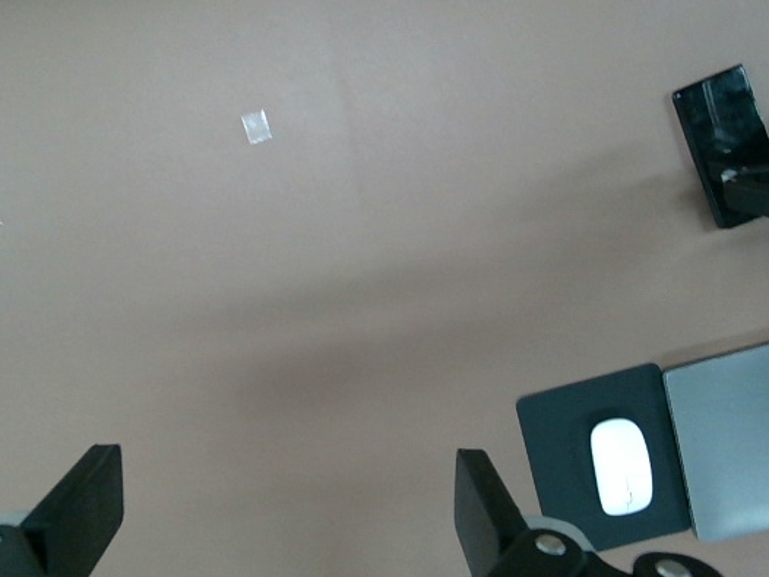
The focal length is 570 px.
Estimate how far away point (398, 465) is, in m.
0.64
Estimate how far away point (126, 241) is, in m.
0.61
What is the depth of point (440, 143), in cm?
59.0
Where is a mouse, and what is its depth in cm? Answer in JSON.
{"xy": [622, 465], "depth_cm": 61.8}
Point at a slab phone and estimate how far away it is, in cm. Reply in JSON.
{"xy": [727, 143], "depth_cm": 58.2}
